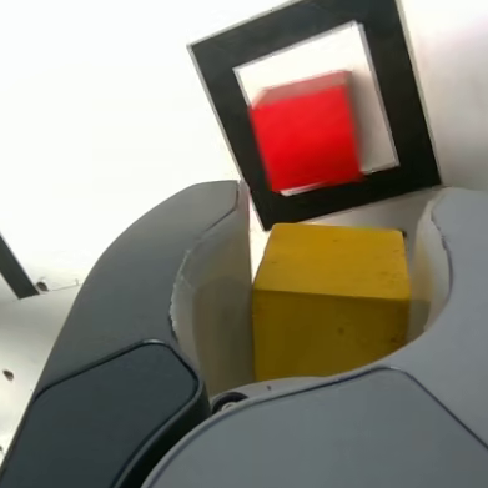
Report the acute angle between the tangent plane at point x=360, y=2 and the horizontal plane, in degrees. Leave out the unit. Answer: 0
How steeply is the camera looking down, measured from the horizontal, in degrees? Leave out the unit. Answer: 58
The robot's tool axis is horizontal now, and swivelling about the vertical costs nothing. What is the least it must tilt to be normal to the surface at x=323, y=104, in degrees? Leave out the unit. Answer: 86
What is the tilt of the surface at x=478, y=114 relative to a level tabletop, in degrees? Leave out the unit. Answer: 0
